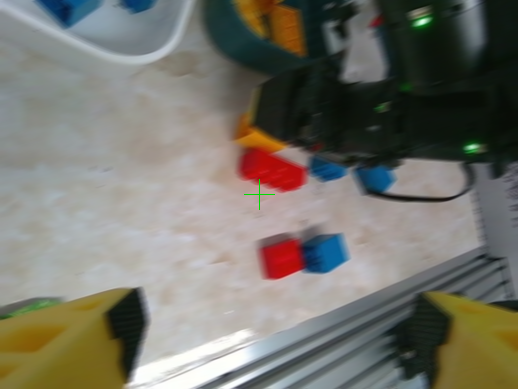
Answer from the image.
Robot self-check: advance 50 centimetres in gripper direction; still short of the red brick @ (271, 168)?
No
